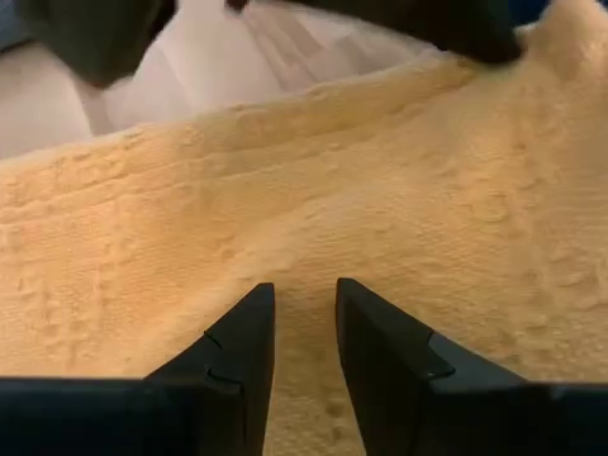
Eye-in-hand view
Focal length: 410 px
The extra depth of point column 370, row 232 over point column 408, row 319 is 0.044 meters.
The distance from the camera to point column 542, row 55 is 0.136 meters.
Point column 517, row 304 sits 0.118 meters from the camera.
